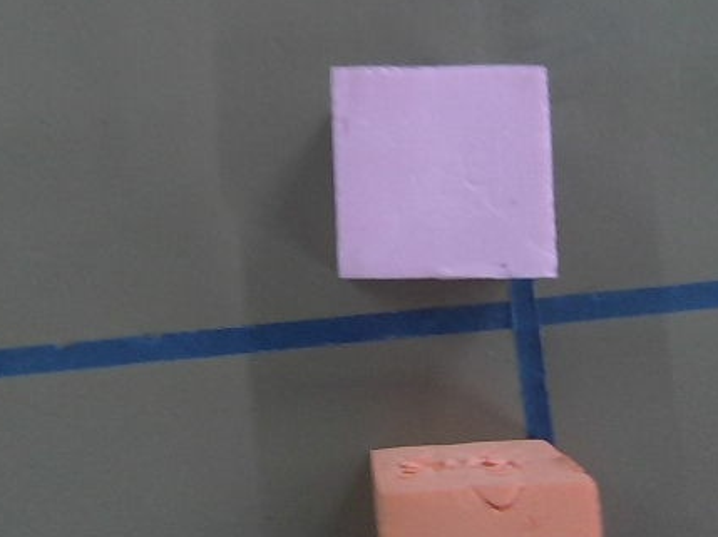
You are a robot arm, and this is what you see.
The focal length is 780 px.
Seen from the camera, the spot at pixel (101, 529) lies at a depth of 27.5 cm.
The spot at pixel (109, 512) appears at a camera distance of 27.5 cm.
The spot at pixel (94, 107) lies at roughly 27.4 cm from the camera.
